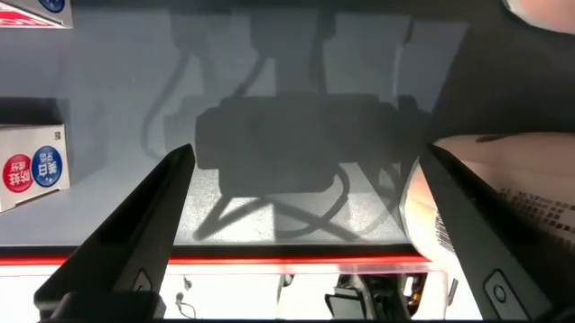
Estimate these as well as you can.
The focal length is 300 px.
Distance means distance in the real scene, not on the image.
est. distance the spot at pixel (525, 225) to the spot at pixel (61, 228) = 8.7 in
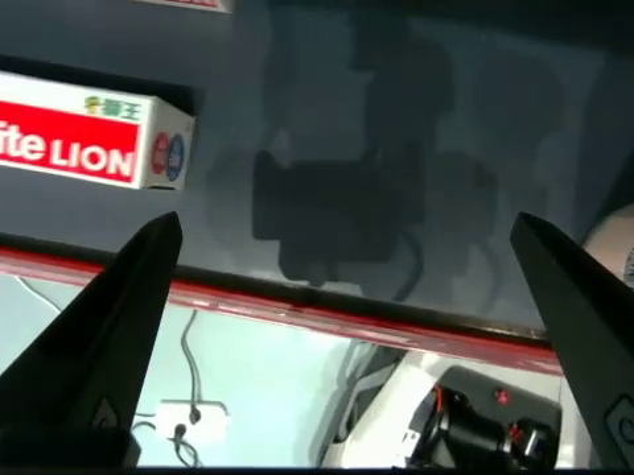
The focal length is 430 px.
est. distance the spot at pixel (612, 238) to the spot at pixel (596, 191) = 1.4 in
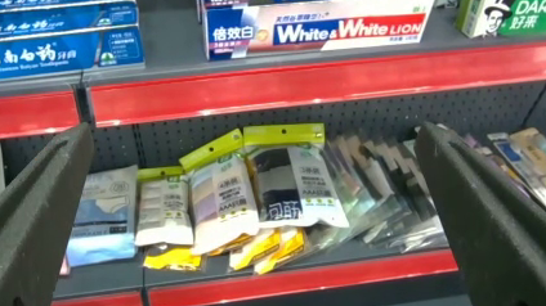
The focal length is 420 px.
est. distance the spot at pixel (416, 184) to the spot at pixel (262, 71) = 19.4 in
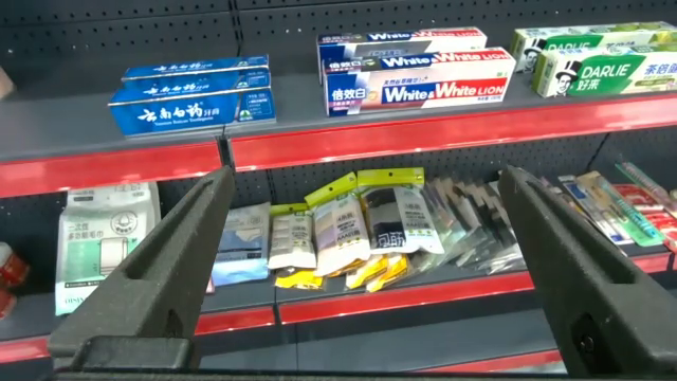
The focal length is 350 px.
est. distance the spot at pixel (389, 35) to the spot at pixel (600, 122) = 11.4 in
